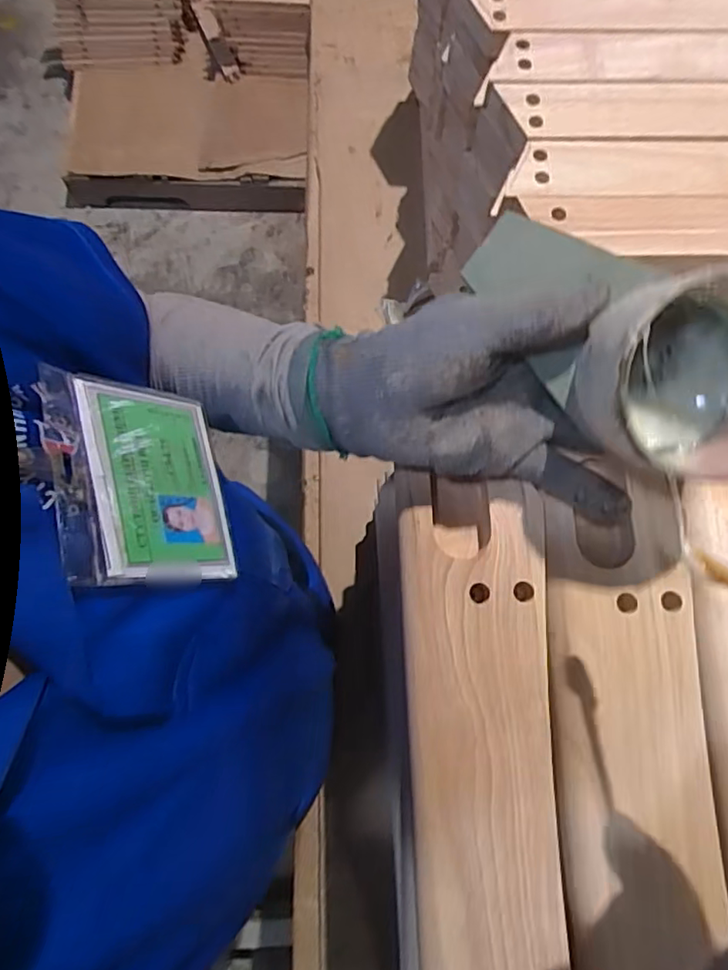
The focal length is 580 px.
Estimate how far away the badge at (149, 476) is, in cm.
26.6
